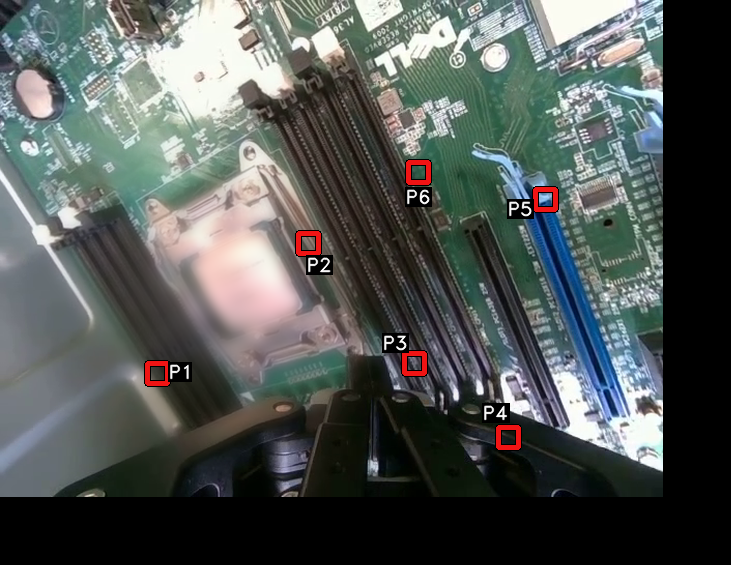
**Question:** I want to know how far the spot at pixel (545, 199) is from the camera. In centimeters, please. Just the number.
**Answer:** 12.3

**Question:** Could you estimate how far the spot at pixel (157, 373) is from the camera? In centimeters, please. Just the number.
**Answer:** 21.5

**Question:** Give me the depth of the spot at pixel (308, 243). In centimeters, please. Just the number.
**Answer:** 16.5

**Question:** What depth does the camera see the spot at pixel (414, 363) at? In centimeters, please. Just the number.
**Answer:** 17.1

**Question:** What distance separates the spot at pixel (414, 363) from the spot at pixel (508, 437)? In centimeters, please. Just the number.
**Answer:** 8.1

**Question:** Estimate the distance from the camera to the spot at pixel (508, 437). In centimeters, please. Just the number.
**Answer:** 9.0

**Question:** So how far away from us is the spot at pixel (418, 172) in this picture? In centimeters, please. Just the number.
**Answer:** 14.6

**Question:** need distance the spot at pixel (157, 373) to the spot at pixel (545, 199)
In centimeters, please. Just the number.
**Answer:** 19.9

